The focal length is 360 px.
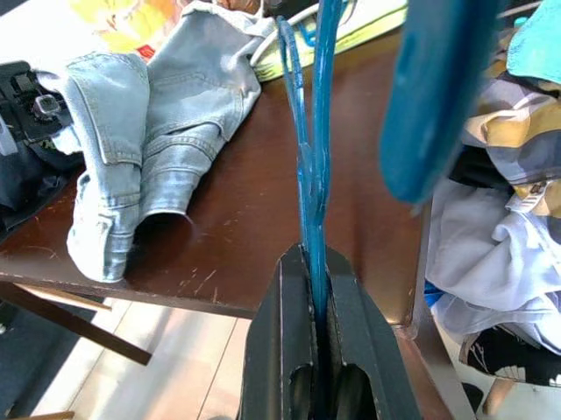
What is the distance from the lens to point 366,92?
310 millimetres

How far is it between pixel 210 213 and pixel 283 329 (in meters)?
0.24

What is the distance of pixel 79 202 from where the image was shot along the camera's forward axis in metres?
0.29

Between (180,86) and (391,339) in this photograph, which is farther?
(180,86)

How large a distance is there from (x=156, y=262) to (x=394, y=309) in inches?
7.96

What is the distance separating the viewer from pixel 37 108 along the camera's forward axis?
31.1cm

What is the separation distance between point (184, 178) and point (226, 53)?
0.22 m

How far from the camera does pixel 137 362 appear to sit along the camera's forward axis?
115.4 centimetres

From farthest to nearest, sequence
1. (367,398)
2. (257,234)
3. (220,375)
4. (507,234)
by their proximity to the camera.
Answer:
(220,375) → (507,234) → (257,234) → (367,398)

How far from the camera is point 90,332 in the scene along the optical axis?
1.07 m

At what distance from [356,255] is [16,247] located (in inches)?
16.97

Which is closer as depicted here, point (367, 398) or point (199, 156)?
point (367, 398)

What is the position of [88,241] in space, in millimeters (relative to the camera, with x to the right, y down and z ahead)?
(-154, 29, 282)

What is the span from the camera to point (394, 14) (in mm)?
373

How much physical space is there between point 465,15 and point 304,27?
37.1cm

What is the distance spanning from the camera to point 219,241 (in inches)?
10.74

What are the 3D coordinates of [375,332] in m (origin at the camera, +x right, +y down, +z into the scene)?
(0.020, 0.026, 0.072)

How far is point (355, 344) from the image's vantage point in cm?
6.7

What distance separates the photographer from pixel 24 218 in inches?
18.25

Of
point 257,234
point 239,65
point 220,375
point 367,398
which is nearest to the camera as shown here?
point 367,398

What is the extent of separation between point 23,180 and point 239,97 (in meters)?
0.31

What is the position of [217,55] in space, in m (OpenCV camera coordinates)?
(-0.081, -0.197, 0.455)

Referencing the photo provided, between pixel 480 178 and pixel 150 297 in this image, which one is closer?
pixel 150 297
